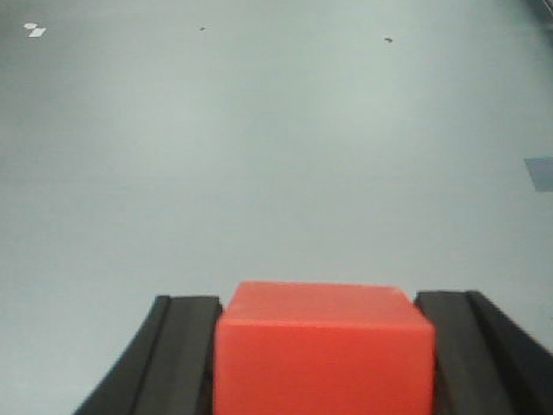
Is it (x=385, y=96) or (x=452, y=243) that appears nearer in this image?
(x=452, y=243)

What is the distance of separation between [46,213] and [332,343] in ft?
5.222

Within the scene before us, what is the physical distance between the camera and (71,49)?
90.31 inches

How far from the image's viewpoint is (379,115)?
5.813 ft

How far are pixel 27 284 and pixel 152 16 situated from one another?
1.421 m

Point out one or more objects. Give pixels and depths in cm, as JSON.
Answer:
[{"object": "red block", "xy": [322, 385], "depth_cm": 8.9}]

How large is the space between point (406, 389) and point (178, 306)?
0.046 m

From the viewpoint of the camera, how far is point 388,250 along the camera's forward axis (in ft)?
4.564

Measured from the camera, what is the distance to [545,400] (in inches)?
3.12

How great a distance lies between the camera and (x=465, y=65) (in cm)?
188.7

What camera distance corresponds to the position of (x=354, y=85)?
190.5cm

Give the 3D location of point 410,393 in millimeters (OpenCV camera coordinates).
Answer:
(19, 26, 84)

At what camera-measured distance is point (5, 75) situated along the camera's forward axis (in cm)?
228.0

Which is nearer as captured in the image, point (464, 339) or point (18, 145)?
point (464, 339)

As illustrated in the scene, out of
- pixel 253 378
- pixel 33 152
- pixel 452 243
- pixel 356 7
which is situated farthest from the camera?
pixel 356 7

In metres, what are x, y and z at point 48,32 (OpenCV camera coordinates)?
(-0.952, -0.735, 2.512)

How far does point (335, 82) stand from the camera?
6.321ft

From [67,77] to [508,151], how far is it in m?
1.432
